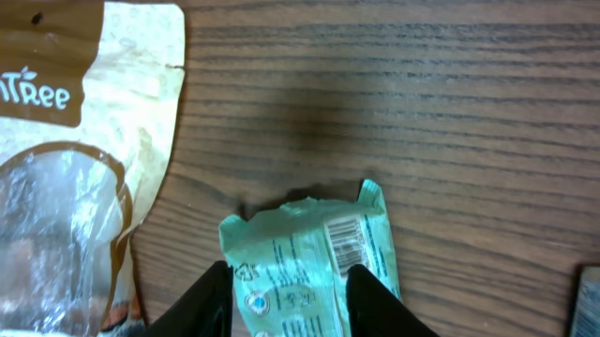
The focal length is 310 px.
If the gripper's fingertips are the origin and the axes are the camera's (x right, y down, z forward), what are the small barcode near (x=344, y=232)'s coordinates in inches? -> (0.7, -0.3, 1.0)
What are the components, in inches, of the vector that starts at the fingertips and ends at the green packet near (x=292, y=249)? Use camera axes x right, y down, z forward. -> (-0.1, -0.1, 1.0)
